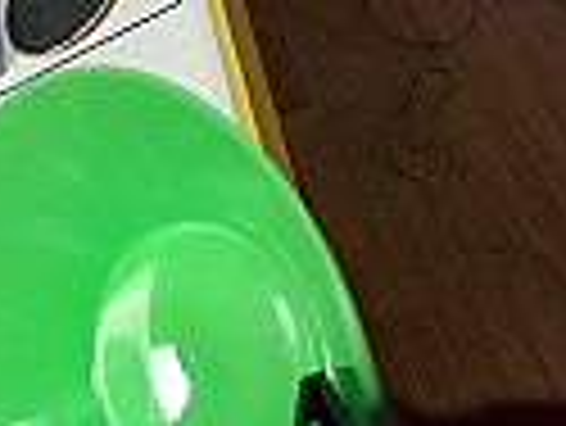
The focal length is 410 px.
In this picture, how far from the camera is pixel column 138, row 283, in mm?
195 mm
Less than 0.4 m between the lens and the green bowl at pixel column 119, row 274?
yes
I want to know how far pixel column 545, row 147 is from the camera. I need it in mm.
973 mm
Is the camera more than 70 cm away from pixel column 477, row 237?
yes
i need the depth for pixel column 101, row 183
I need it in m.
0.172 m
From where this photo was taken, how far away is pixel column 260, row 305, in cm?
16.6 cm
